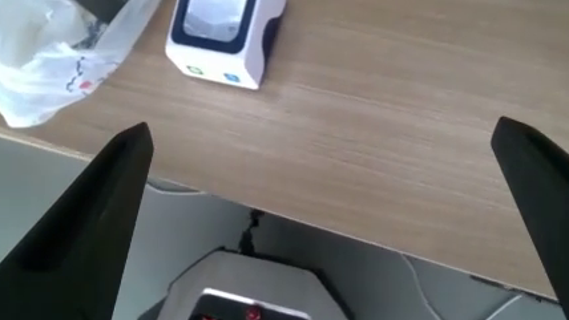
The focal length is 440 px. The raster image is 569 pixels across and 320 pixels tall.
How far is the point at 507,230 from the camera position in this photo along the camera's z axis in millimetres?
381

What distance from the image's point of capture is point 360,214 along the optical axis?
1.368 ft

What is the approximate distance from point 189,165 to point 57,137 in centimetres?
18.7

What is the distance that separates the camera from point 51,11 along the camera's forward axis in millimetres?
482

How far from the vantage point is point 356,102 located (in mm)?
439

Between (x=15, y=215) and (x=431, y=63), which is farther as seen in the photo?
(x=15, y=215)

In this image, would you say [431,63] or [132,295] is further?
[132,295]

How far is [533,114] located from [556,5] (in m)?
0.11

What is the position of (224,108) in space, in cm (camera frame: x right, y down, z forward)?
(-6.6, -5.7, 47.9)

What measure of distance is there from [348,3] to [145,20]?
0.23m

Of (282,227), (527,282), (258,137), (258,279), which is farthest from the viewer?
(282,227)

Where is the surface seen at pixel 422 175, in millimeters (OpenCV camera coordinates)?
(130, 15, 408)

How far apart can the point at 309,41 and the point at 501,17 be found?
0.627 feet

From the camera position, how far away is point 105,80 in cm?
52.9

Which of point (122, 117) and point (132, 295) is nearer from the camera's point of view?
point (122, 117)

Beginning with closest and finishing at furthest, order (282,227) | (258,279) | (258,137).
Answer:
(258,137) < (258,279) < (282,227)

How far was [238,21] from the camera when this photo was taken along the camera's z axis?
0.42 m

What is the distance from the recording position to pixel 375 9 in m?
0.46

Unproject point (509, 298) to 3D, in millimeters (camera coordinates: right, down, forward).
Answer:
(530, 325, 1014)

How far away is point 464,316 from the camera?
1028 millimetres

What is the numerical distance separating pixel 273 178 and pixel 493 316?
0.83m

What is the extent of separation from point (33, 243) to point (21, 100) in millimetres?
498

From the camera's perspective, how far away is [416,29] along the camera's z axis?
439 millimetres
